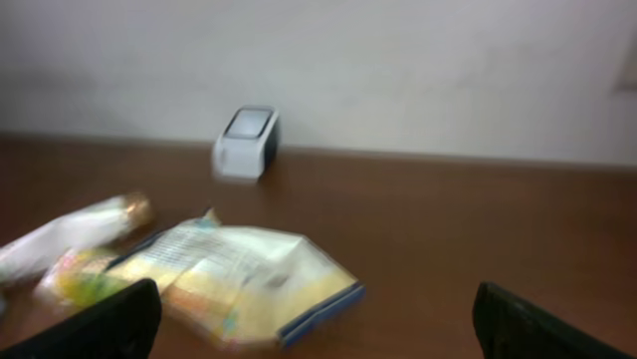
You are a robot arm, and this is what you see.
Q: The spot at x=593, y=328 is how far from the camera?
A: 11.7 in
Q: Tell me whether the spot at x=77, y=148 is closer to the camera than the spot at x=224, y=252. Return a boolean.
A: false
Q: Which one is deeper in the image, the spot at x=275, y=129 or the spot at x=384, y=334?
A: the spot at x=275, y=129
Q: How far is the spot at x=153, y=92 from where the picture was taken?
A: 26.9 in
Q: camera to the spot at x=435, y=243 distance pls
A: 15.9 in
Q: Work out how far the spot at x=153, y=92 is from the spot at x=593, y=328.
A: 30.9 in
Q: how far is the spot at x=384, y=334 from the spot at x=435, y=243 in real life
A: 5.9 in
